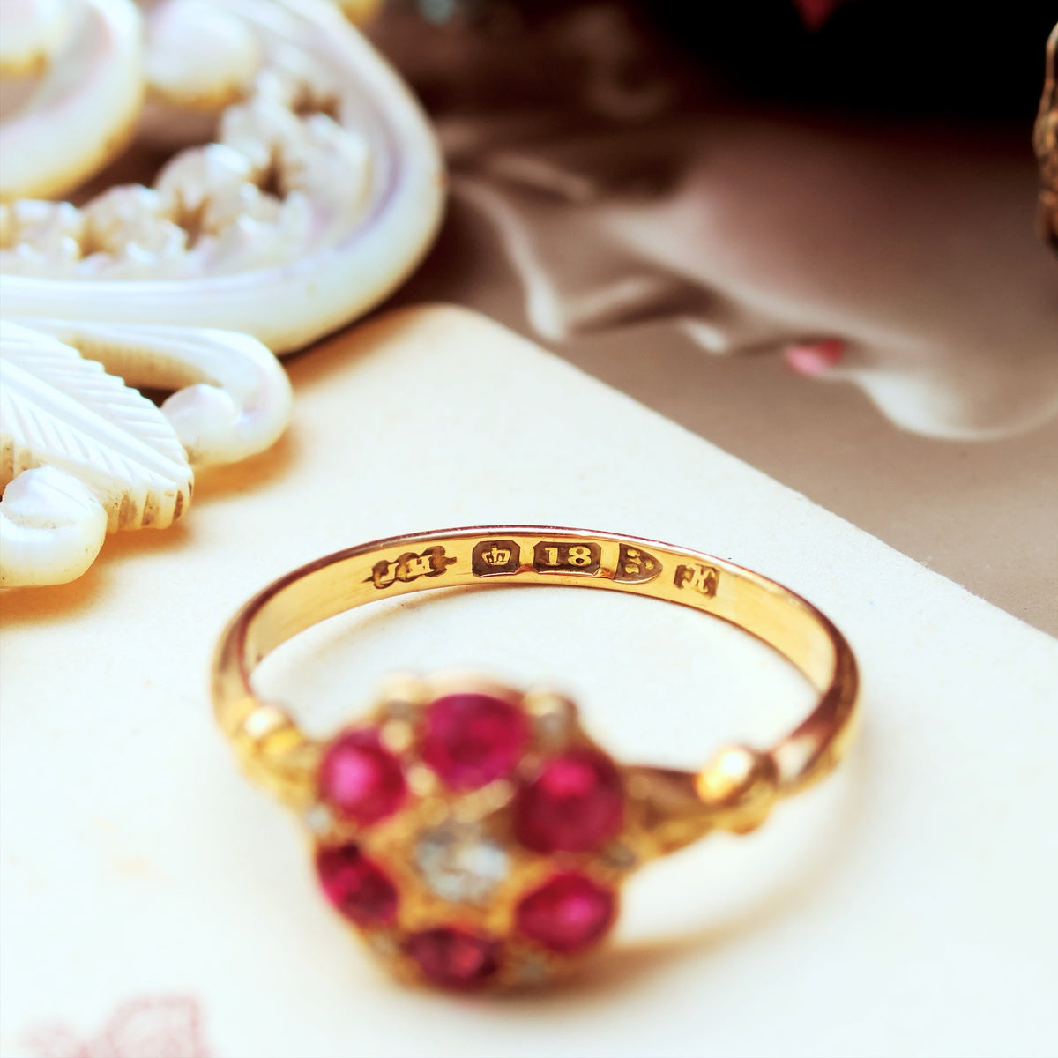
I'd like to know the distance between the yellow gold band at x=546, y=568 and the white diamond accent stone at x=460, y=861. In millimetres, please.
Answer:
25 mm
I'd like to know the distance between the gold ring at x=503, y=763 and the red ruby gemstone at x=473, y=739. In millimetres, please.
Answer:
1 mm
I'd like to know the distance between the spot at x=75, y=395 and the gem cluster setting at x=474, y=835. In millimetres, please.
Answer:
32 mm
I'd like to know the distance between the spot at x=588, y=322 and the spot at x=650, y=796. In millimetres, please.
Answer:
44 mm
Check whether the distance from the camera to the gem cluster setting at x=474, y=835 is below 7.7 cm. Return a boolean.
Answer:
true
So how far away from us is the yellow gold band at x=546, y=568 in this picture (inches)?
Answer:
3.0 in
